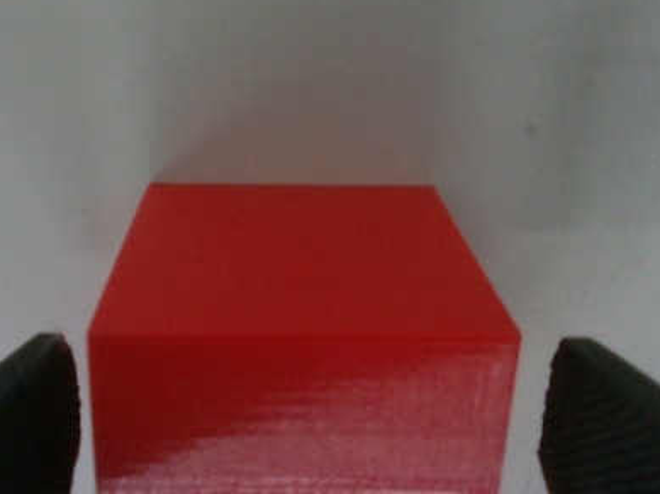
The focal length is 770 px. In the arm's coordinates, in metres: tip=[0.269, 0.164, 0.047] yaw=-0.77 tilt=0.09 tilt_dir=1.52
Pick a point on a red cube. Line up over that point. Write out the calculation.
Red cube: at (304, 328)
Where the gripper would land: (313, 392)
Offset right in the picture: about -0.001 m
Offset up in the picture: about 0.018 m
Picture right, in the arm's axes = (cos(yaw), sin(yaw)) = (cos(-0.77), sin(-0.77)) = (0.718, -0.696)
Picture up, in the arm's axes = (-sin(yaw), cos(yaw)) = (0.696, 0.718)
Move = offset right * picture right + offset up * picture up = -0.001 * (0.718, -0.696) + 0.018 * (0.696, 0.718) = (0.012, 0.014) m
New position = tip + move = (0.269, 0.164) + (0.012, 0.014) = (0.281, 0.178) m
Length of the move = sqrt(0.012^2 + 0.014^2) = 0.018 m
Lined up to begin with (within 0.02 m)? 0.018 < 0.02, so yes
